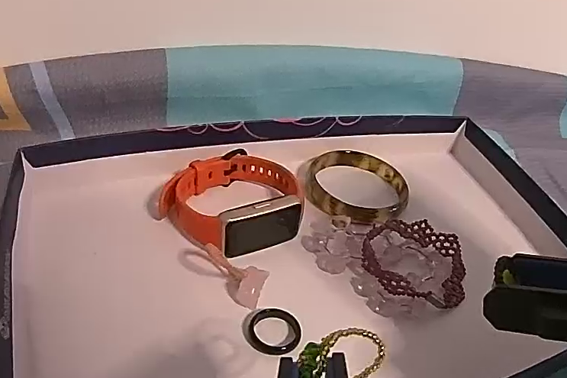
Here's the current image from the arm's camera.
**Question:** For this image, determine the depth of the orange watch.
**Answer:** It's about 220 millimeters away.

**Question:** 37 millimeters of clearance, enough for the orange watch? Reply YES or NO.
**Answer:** NO

